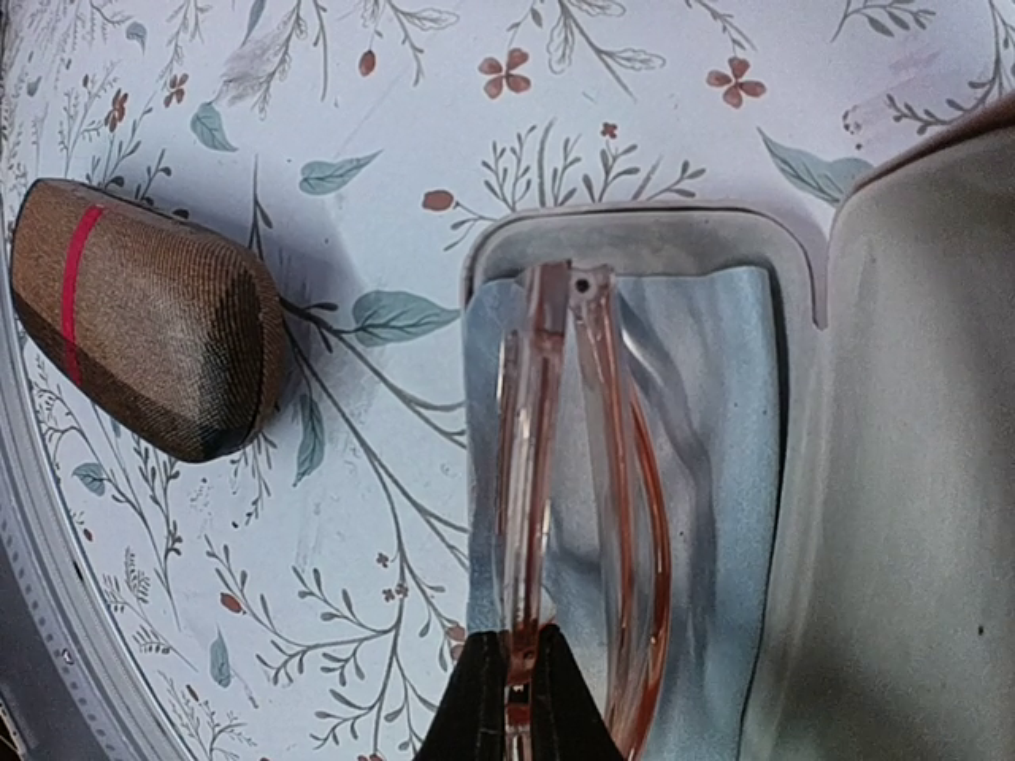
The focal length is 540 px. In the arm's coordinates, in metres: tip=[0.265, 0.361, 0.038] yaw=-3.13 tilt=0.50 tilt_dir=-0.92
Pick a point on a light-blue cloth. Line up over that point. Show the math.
Light-blue cloth: at (700, 333)
Spot straight below the gripper: (538, 619)
Gap right in the image ≈ 0.032 m
Gap up in the image ≈ 0.060 m
Image right, in the arm's axes = (cos(yaw), sin(yaw)) = (cos(-3.13), sin(-3.13)) = (-1.000, -0.012)
Image up, in the arm's axes = (-sin(yaw), cos(yaw)) = (0.012, -1.000)
Move = gap right · image right + gap up · image up = 0.032 · (-1.000, -0.012) + 0.060 · (0.012, -1.000) = (-0.031, -0.060) m
Target = tip + move = (0.265, 0.361) + (-0.031, -0.060) = (0.234, 0.301) m
Distance to move = √((-0.031)² + (-0.060)²) = 0.068 m
Lined up before the move (within 0.02 m)? 0.068 ≥ 0.02, so no
